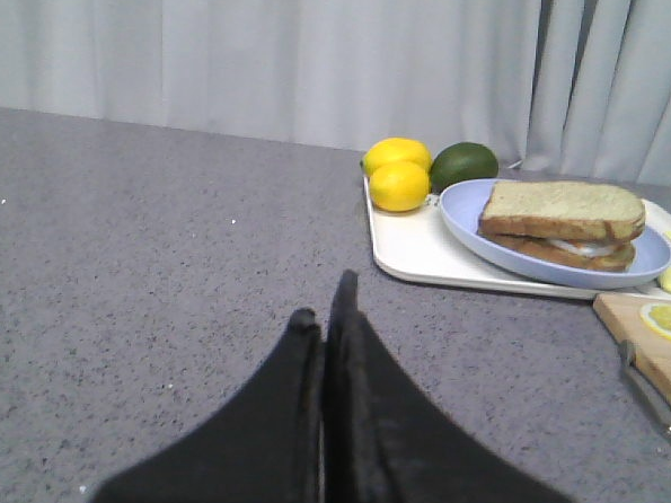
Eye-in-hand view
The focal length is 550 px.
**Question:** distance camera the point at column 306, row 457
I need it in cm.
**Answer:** Roughly 7.2 centimeters.

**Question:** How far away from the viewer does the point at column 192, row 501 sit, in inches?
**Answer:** Roughly 2.2 inches.

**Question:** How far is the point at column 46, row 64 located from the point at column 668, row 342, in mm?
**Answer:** Roughly 787 millimeters.

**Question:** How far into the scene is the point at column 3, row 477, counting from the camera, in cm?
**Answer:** Roughly 28.2 centimeters.

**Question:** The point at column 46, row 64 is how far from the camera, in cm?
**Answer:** Roughly 74.5 centimeters.

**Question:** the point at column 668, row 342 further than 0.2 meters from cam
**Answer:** Yes.

